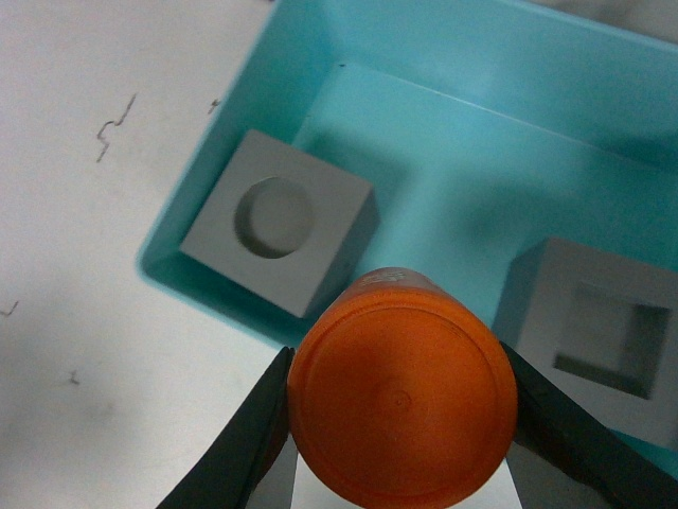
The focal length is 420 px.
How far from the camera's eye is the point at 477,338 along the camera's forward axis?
0.263 ft

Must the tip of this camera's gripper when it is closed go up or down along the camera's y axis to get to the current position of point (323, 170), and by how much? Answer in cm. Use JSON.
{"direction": "up", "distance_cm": 7.7}

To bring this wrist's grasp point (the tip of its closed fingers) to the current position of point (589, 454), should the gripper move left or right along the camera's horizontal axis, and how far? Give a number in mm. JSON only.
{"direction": "right", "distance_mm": 31}

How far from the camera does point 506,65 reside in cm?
28.5

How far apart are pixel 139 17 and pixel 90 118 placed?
0.364 ft

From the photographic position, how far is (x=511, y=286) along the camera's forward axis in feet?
0.932

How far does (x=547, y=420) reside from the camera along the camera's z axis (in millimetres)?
72

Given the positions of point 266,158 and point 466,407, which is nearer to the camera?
point 466,407

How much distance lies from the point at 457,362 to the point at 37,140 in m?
0.451

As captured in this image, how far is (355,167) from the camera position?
34.2cm

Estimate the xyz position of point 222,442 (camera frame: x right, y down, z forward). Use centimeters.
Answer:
(-1.9, 3.0, 6.9)

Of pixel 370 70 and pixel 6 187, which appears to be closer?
pixel 370 70

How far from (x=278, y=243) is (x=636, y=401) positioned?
21.3cm

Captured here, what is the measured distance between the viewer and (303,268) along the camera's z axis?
0.812 ft

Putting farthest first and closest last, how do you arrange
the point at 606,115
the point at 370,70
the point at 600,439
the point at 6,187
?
the point at 6,187
the point at 370,70
the point at 606,115
the point at 600,439

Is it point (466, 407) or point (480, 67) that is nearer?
point (466, 407)

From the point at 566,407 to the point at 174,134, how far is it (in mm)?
375

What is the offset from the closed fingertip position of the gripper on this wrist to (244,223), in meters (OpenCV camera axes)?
(-0.068, -0.045, 0.164)

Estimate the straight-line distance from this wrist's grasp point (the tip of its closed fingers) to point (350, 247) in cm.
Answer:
17.7

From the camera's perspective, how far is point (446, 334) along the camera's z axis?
8.1cm

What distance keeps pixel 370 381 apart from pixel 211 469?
3.3 cm

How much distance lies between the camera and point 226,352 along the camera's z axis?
0.326m

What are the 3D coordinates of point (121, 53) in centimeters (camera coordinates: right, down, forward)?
(-20.8, -19.6, 39.7)

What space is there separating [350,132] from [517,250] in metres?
0.162

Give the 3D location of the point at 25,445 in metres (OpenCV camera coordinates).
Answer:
(-0.249, 0.148, 0.332)

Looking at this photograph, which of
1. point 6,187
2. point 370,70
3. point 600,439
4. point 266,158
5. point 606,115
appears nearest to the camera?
point 600,439

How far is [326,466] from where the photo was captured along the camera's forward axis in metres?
0.083
